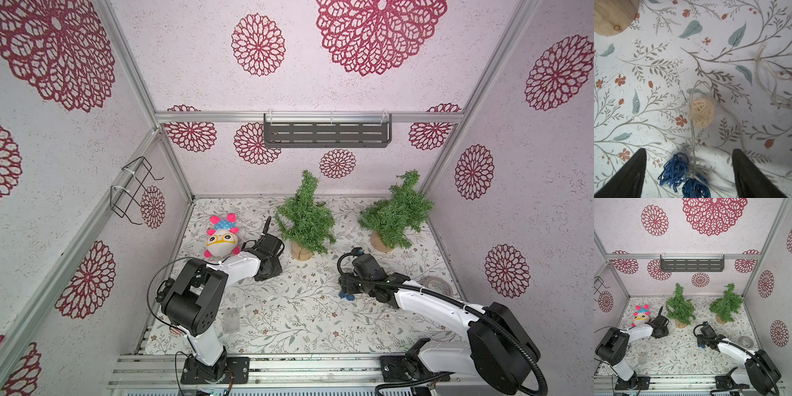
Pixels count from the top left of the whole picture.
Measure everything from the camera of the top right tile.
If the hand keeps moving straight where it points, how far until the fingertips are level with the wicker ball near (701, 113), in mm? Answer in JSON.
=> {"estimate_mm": 54}
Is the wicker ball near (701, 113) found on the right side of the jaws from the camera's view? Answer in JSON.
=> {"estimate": true}
